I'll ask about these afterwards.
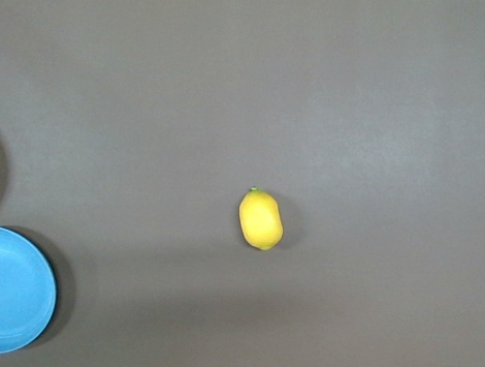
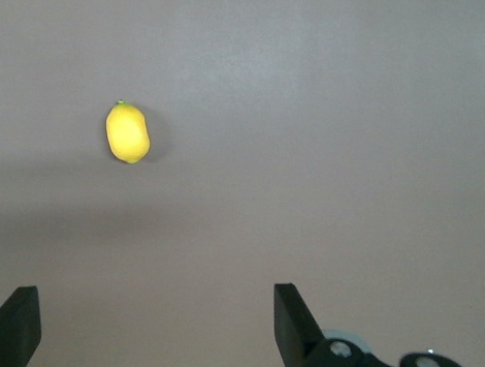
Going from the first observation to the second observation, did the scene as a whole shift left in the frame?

yes

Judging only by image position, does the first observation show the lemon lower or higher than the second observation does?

lower

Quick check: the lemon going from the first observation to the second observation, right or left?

left

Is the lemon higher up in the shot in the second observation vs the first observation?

yes

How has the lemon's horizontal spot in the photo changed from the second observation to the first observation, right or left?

right

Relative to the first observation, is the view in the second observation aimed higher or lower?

lower

